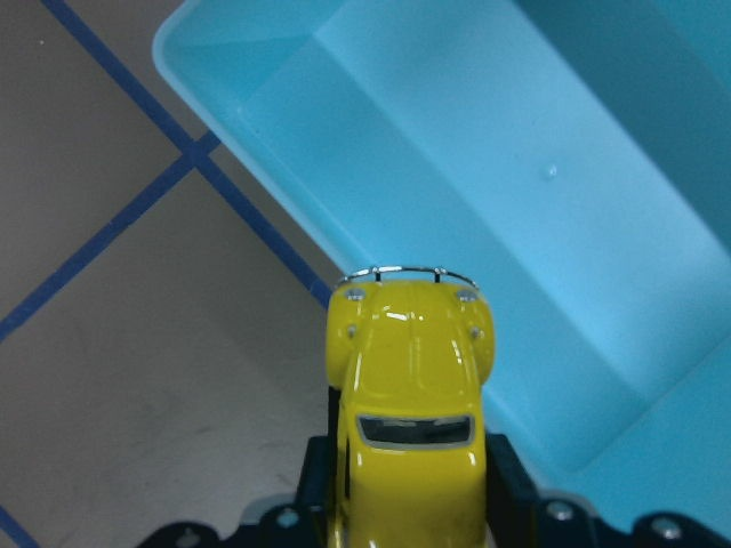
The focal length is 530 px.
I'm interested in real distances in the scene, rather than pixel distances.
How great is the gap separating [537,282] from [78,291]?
0.273 meters

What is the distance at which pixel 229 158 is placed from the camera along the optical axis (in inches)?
12.13

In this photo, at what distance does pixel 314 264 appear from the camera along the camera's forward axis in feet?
1.029

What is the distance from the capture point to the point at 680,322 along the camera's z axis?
31.8cm

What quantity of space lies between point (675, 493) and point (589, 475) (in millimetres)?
50

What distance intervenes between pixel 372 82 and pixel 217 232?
0.126m

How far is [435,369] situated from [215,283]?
207 mm

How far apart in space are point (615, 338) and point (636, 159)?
107 mm

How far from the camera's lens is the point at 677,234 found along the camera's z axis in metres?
0.313

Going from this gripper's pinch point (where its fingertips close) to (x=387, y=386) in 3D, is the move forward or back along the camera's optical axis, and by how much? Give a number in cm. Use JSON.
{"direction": "back", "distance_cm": 2.2}

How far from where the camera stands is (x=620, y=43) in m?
0.303

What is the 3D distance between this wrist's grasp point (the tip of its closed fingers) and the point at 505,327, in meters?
0.173

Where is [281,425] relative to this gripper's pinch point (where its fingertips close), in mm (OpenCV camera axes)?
(-66, 34, 162)

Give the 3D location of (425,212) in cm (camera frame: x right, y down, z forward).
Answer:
(3.1, -3.4, 31.0)

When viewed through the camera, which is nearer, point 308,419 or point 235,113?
point 235,113

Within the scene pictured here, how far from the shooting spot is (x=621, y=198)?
0.310 metres

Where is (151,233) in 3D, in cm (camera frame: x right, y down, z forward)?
(-13.0, -2.2, 31.1)

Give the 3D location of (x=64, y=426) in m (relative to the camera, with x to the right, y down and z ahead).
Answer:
(-0.187, 0.095, 0.319)

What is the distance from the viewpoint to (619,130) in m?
0.307

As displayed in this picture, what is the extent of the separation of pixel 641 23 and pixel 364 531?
1.020 ft

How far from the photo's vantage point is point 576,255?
31.3 cm

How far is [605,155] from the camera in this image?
30.8cm

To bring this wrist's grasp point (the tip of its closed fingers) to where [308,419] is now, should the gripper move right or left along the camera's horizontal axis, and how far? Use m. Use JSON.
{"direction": "left", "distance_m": 0.050}
